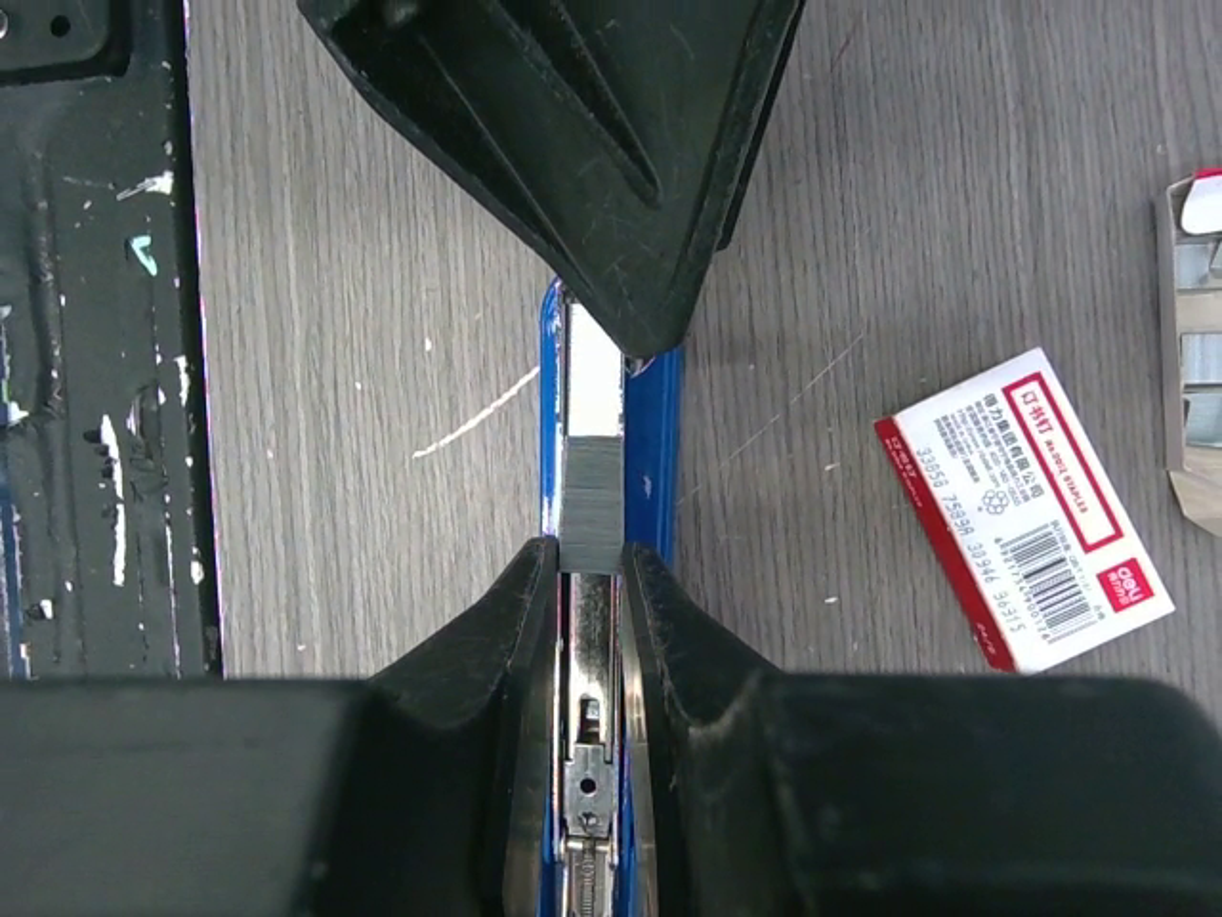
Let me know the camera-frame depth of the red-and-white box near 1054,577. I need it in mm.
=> 171mm
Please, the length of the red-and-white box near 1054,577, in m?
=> 0.067m
